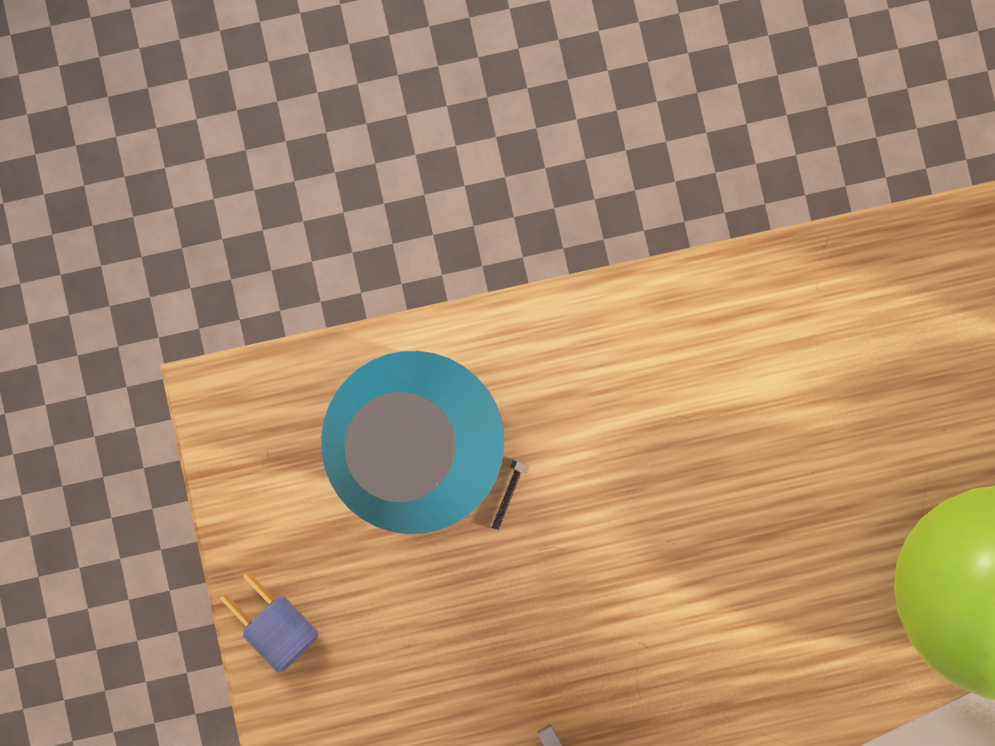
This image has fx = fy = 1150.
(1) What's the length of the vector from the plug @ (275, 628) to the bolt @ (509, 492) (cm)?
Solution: 10.7 cm
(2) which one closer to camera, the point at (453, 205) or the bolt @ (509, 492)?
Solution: the bolt @ (509, 492)
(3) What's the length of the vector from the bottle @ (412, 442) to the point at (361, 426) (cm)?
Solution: 1.5 cm
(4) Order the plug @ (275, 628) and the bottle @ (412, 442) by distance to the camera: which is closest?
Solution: the bottle
